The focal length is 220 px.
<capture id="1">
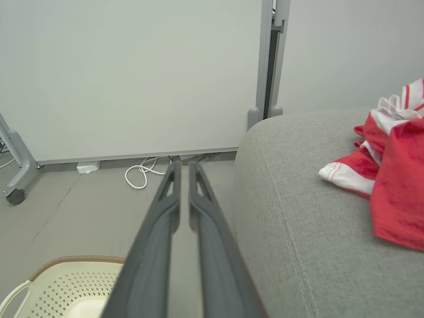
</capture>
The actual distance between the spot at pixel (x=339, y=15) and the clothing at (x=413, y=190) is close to 609mm.
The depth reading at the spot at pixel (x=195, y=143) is 854mm.
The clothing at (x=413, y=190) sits 213mm from the camera.
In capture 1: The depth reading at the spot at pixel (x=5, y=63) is 623mm.
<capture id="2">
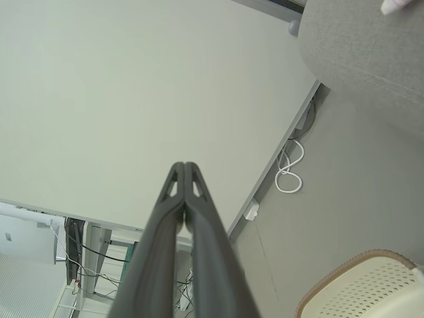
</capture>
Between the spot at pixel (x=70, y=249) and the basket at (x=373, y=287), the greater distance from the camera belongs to the spot at pixel (x=70, y=249).
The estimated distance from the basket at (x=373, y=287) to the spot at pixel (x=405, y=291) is 50mm.
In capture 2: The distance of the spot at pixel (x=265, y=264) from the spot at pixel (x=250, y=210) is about 240mm.
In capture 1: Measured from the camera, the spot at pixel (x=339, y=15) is 615mm away.
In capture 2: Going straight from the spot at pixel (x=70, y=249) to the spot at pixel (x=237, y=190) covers 856mm.
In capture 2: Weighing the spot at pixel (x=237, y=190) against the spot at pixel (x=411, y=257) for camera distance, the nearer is the spot at pixel (x=411, y=257).
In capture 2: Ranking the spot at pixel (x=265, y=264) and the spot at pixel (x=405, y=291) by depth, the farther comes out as the spot at pixel (x=265, y=264).
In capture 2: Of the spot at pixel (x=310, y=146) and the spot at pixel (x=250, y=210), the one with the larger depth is the spot at pixel (x=250, y=210).
